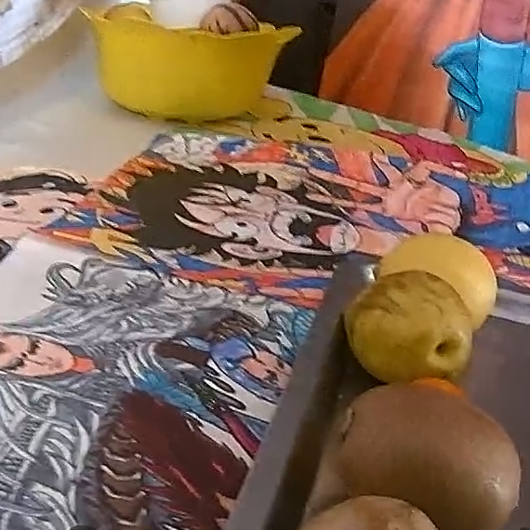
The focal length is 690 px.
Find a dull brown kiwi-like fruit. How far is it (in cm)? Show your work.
Pixel: (422, 445)
Endpoints: (345, 413), (516, 502)
Size in the image = sqrt((516 - 345)^2 + (502 - 413)^2) = 193 px
Real size: about 6.5 cm
Distance = focal length * real size / size in the image = 690 * 6.5 / 193 = 23.2 cm
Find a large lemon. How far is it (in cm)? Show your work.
Pixel: (474, 270)
Endpoints: (398, 243), (496, 299)
Size in the image = sqrt((496 - 398)^2 + (299 - 243)^2) = 113 px
Real size: about 5.7 cm
Distance = focal length * real size / size in the image = 690 * 5.7 / 113 = 34.8 cm
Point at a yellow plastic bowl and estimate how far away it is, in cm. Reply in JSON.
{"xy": [153, 72], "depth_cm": 57.9}
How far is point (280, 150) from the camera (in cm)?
55.9
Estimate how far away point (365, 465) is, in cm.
21.3
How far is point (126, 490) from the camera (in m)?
0.206
